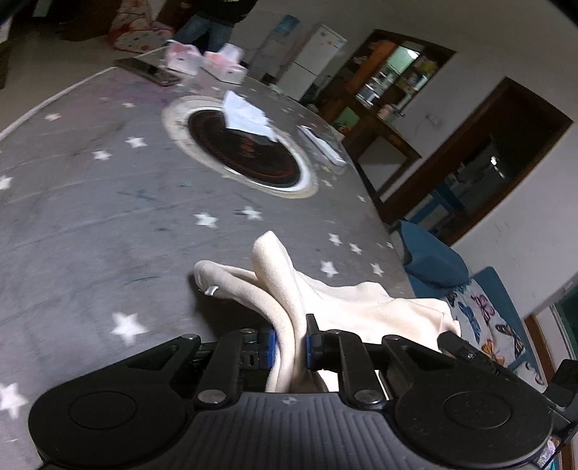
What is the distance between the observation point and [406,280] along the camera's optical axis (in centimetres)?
48.2

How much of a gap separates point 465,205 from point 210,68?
3.755 meters

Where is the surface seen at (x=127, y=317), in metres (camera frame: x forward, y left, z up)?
(0.164, 0.118, -0.046)

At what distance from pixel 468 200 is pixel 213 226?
13.130 feet

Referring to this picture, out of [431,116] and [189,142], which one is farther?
[431,116]

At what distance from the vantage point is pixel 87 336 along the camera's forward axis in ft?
0.449

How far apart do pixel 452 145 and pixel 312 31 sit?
10.262 ft

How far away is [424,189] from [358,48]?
3.234m

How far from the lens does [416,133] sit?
2.348 m

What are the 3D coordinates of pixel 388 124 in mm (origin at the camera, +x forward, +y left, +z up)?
(2004, -834, 1108)

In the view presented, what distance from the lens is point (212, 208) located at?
291mm

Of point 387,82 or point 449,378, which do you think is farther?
point 387,82

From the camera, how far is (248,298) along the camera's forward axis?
14.4 cm

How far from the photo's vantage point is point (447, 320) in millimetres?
236

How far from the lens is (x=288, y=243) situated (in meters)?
0.332

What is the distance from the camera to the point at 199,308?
0.678ft

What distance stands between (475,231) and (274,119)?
176.0 centimetres

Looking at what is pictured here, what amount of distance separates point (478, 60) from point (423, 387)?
3232 millimetres

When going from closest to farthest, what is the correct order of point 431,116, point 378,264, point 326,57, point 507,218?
point 378,264, point 507,218, point 431,116, point 326,57

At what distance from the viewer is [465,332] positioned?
3.762ft

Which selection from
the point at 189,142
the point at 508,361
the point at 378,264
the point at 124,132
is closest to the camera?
the point at 124,132

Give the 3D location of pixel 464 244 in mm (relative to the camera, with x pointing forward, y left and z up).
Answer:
(1718, -1303, 74)

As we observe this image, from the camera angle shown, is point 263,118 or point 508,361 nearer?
point 263,118
